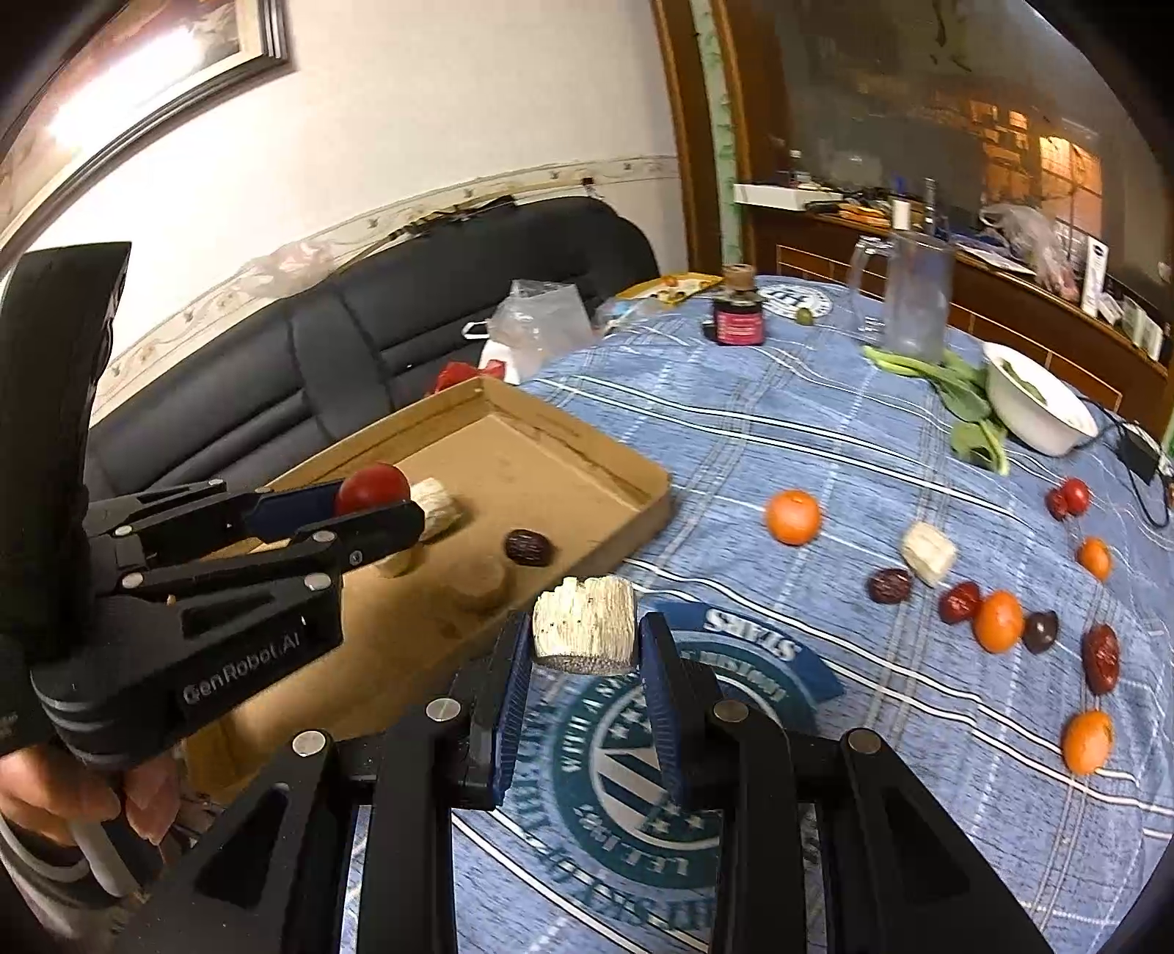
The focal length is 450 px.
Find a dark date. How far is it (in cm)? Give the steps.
Pixel: (527, 547)
Edge pixels: (504, 540), (553, 557)
Size in pixels = sqrt((553 - 504)^2 + (557 - 540)^2) = 52 px
Actual size ≈ 2.9 cm
Distance from the camera = focal length * actual size / size in pixels = 450 * 2.9 / 52 = 25.1 cm
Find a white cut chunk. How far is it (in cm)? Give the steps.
Pixel: (584, 623)
Edge pixels: (531, 625), (635, 625)
Size in pixels = 635 - 531 = 104 px
Actual size ≈ 2.7 cm
Distance from the camera = focal length * actual size / size in pixels = 450 * 2.7 / 104 = 11.7 cm
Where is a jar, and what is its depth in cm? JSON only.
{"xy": [739, 315], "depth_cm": 41.4}
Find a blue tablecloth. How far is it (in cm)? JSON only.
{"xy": [770, 411], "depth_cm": 30.4}
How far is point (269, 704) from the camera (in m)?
0.189
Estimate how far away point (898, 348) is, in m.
0.376
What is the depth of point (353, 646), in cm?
21.6
